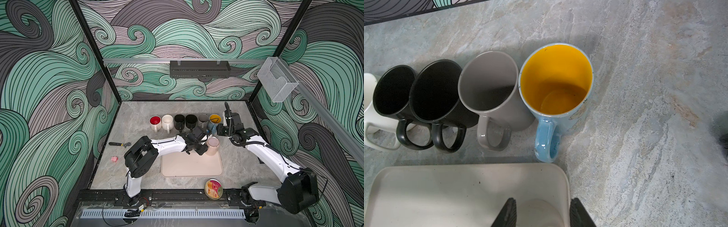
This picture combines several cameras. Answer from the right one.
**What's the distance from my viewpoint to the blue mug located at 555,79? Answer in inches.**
Around 10.0 inches.

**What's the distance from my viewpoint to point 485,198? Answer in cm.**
Around 25.4 centimetres.

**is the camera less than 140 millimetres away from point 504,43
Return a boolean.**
False

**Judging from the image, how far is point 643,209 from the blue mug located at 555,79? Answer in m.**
Around 0.220 metres.

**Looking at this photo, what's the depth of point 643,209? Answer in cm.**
Around 21.8 centimetres.

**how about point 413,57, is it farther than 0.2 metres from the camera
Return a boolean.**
True

